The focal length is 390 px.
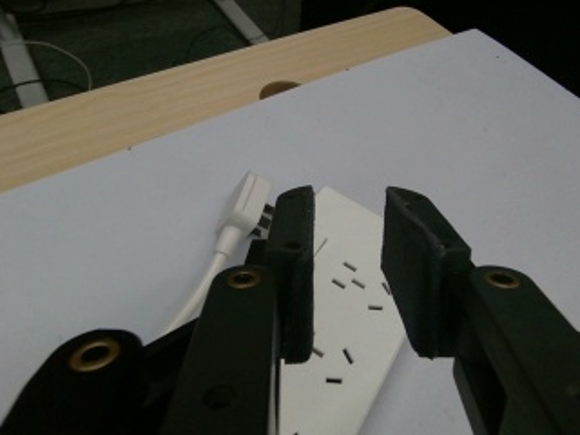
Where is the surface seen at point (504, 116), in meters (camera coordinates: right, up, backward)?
(0.194, 0.091, -0.339)

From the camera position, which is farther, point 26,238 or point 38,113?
point 38,113

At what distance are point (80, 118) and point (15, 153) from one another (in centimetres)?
5.2

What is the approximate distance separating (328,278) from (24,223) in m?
0.185

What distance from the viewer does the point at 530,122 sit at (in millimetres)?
339

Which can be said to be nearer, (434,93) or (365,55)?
(434,93)

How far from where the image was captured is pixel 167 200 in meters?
0.264

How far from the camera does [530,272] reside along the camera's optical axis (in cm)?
25.2

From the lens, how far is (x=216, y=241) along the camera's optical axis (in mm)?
249

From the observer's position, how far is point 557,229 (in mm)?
274

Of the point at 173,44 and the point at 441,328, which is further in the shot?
the point at 173,44

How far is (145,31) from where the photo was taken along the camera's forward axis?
1510 millimetres

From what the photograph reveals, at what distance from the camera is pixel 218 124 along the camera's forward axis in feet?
1.006

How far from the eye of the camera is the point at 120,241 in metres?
0.245

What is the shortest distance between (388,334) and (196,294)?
10.1 centimetres

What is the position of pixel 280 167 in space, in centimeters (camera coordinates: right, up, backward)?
(-0.7, 3.6, -28.6)

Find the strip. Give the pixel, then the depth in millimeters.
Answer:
(350, 303), 203 millimeters

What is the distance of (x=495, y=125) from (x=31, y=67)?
1.429 meters
